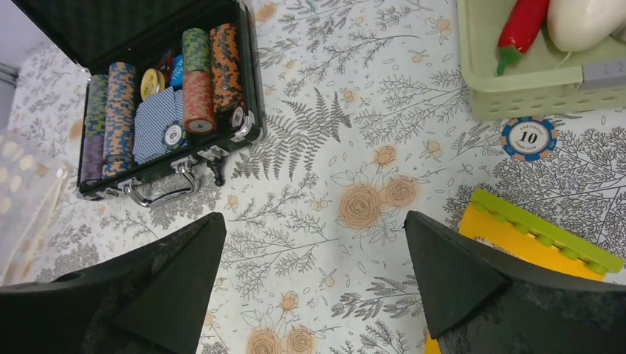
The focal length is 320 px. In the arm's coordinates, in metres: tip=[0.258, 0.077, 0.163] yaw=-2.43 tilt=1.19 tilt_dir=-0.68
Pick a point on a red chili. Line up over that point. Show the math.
Red chili: pixel (527, 18)
Spot straight below the gripper: (389, 244)
Gap right in the picture ≈ 0.133 m
Gap up in the picture ≈ 0.174 m
Picture right, in the arm's axes = (cos(yaw), sin(yaw)) = (cos(-2.43), sin(-2.43)) = (-0.757, -0.653)
Picture up, in the arm's axes = (-sin(yaw), cos(yaw)) = (0.653, -0.757)
Move = gap right · picture right + gap up · picture up = 0.133 · (-0.757, -0.653) + 0.174 · (0.653, -0.757) = (0.013, -0.219) m
Target = tip + move = (0.258, 0.077) + (0.013, -0.219) = (0.271, -0.142) m
Length of the move = √(0.013² + (-0.219)²) = 0.219 m
Lined up before moving (within 0.02 m)? 0.219 ≥ 0.02, so no
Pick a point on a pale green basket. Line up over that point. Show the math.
Pale green basket: pixel (535, 90)
Spot straight below the gripper: (389, 244)
Gap right in the picture ≈ 0.122 m
Gap up in the picture ≈ 0.098 m
Picture right, in the arm's axes = (cos(yaw), sin(yaw)) = (cos(-2.43), sin(-2.43)) = (-0.757, -0.653)
Picture up, in the arm's axes = (-sin(yaw), cos(yaw)) = (0.653, -0.757)
Move = gap right · picture right + gap up · picture up = 0.122 · (-0.757, -0.653) + 0.098 · (0.653, -0.757) = (-0.028, -0.154) m
Target = tip + move = (0.258, 0.077) + (-0.028, -0.154) = (0.230, -0.077) m
Length of the move = √((-0.028)² + (-0.154)²) = 0.157 m
Lined up before moving (within 0.02 m)? 0.157 ≥ 0.02, so no
